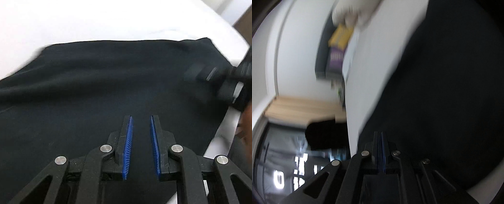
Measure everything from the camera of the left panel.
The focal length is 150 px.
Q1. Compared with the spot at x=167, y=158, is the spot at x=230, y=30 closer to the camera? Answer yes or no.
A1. No

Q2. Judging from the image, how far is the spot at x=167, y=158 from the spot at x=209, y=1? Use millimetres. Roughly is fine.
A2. 2227

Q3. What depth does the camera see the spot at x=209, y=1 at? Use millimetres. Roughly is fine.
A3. 1455

